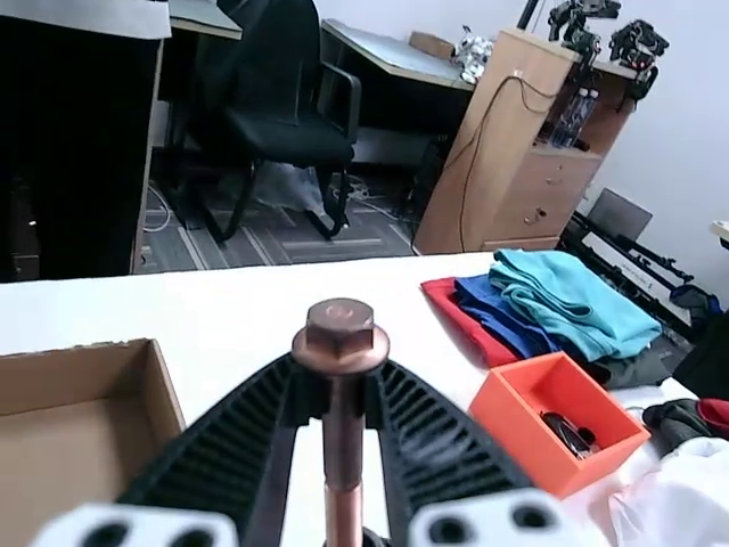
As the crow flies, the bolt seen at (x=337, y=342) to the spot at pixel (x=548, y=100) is 170 centimetres.
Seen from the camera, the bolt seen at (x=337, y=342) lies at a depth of 11 centimetres.
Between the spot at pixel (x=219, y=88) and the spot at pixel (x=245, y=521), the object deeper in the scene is the spot at pixel (x=219, y=88).
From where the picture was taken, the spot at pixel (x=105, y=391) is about 35 centimetres away.
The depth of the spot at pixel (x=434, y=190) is 206 centimetres.
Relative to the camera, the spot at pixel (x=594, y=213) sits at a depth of 259 centimetres.
